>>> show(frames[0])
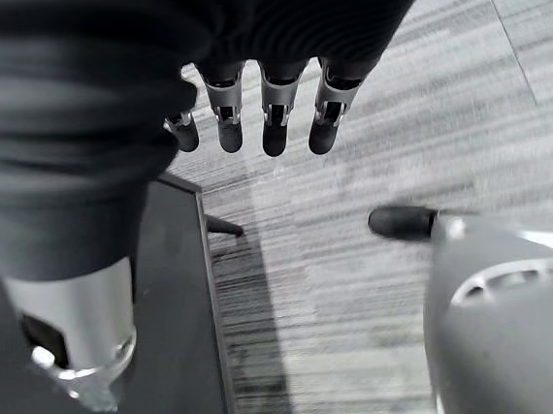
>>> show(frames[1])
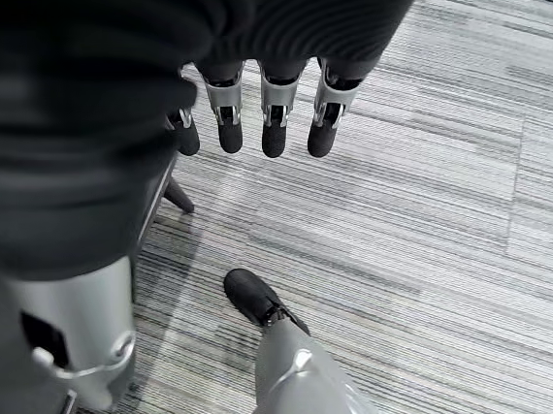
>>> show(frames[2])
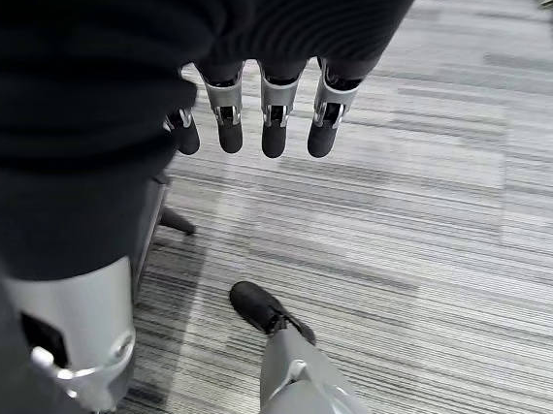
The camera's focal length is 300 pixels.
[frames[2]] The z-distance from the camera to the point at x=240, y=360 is 54.9 centimetres.
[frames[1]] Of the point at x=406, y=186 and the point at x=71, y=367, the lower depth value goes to the point at x=71, y=367.
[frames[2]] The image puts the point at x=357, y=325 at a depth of 55.7 centimetres.
